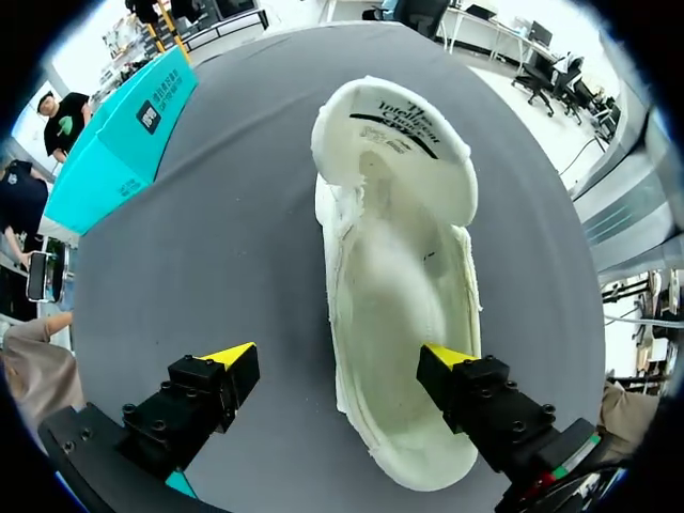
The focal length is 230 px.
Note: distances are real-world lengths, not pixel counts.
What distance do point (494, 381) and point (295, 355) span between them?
0.511 feet

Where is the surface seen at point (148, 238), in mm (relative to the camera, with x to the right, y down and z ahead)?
(-257, -31, 219)

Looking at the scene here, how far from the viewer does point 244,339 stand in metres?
0.18

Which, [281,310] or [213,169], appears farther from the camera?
[213,169]

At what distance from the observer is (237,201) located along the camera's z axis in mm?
223

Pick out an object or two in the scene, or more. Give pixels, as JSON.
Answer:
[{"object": "shoe", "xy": [395, 268]}]

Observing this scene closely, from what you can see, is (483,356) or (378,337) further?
(483,356)

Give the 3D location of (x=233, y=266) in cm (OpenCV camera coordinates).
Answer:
(-10.4, 0.5, 20.3)

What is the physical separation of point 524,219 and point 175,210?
0.43 metres

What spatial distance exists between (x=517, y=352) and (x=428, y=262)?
15.9cm

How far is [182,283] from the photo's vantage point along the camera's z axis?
0.20 m

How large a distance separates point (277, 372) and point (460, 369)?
0.15 meters

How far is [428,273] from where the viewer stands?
0.14 m

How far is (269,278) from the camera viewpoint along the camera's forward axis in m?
0.20

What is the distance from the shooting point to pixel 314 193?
220mm

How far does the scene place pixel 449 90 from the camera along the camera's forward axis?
0.27 meters

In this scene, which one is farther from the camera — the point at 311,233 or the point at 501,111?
the point at 501,111

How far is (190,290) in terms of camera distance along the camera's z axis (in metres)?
0.20
